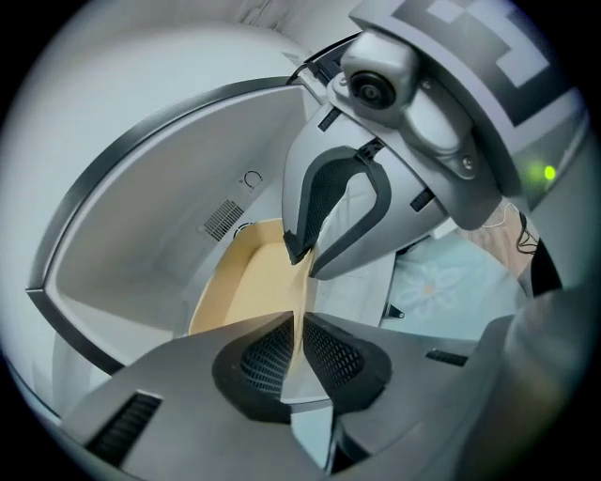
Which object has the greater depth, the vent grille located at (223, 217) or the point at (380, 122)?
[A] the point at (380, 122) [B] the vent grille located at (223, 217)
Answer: [B] the vent grille located at (223, 217)
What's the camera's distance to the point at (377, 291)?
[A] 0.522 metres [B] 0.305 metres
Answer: [B] 0.305 metres
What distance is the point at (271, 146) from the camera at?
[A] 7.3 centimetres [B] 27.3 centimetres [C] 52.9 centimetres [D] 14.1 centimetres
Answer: [B] 27.3 centimetres
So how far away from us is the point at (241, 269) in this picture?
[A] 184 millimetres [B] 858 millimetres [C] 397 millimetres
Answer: [A] 184 millimetres
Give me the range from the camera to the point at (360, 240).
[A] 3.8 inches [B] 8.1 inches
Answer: [A] 3.8 inches
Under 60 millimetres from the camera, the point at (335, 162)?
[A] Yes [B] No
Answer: [B] No
